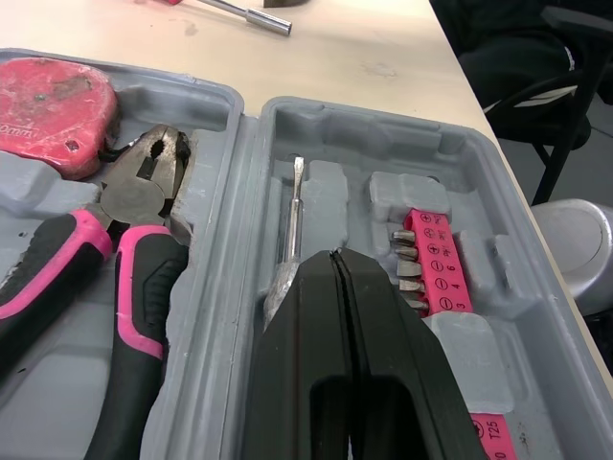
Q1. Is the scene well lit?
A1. Yes, the scene is brightly and clearly lit.

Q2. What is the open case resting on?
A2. A light-coloured tabletop

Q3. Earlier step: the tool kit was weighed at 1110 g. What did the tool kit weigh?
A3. The tool kit weighed 1110 g.

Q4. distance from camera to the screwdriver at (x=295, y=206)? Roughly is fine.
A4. about 15 cm

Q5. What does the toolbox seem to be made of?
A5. It seems to be made of molded plastic.

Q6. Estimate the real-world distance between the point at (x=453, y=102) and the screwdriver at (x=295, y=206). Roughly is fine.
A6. about 17 cm

